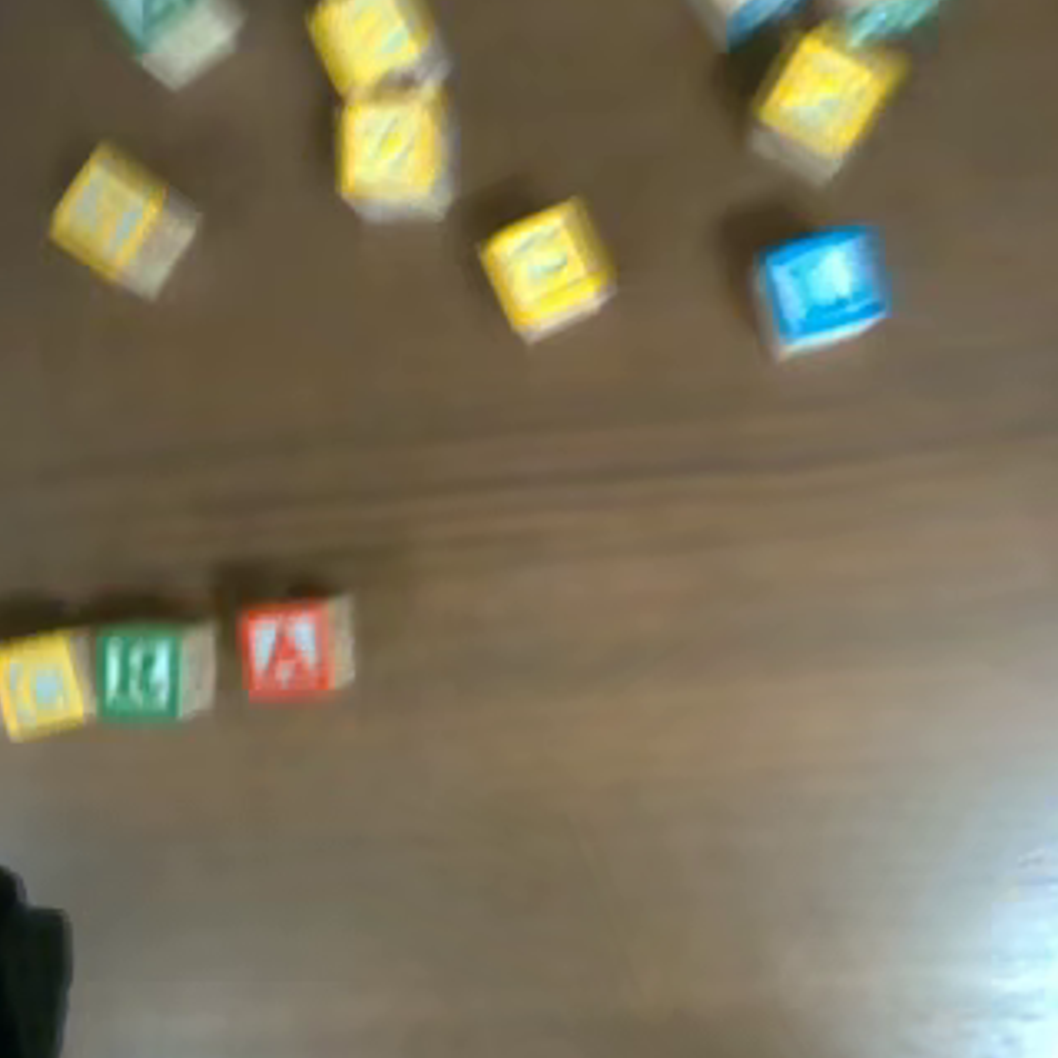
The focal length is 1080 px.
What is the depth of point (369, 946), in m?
0.399
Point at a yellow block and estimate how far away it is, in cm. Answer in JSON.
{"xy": [837, 77], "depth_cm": 34.8}
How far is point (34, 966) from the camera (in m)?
0.089
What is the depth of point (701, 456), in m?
0.384
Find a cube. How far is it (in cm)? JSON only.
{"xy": [820, 276], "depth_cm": 34.9}
